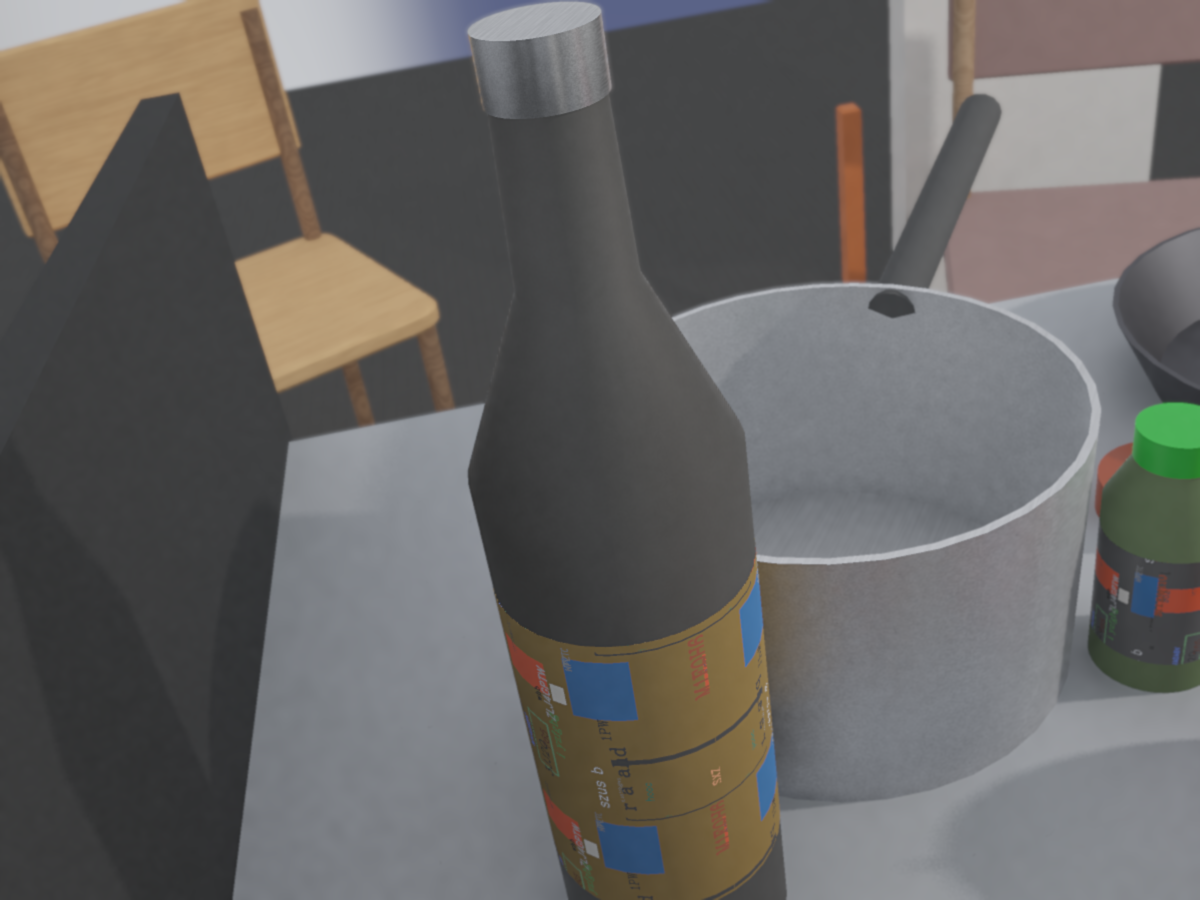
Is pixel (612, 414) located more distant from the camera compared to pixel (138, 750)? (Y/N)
N.
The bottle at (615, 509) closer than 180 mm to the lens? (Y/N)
N.
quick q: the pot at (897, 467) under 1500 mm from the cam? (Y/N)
Y.
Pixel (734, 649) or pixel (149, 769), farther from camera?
pixel (149, 769)
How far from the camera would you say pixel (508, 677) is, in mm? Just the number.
541
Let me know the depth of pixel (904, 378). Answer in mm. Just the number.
567
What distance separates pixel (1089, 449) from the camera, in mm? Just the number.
427
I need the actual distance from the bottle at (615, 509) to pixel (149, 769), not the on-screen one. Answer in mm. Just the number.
200
